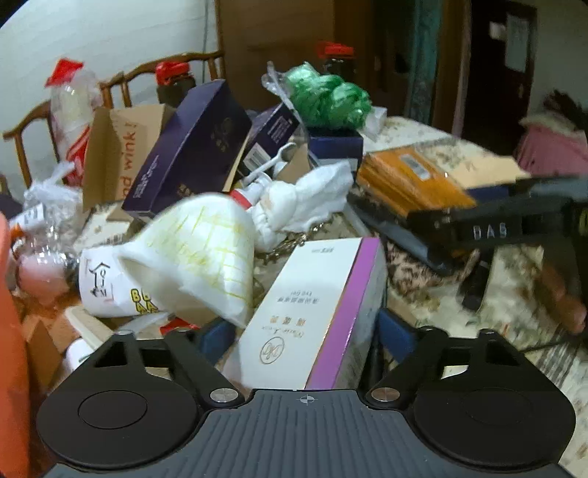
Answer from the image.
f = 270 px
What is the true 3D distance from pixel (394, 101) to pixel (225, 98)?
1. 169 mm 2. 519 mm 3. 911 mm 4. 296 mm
3.
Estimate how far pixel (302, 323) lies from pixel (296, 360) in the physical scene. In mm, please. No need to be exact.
21 mm
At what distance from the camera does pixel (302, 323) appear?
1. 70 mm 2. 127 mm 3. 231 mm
2.
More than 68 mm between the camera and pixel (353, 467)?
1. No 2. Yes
1.
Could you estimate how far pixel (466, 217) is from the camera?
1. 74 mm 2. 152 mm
2.
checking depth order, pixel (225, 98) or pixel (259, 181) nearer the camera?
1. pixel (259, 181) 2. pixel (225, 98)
2.
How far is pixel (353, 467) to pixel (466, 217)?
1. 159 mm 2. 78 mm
1.
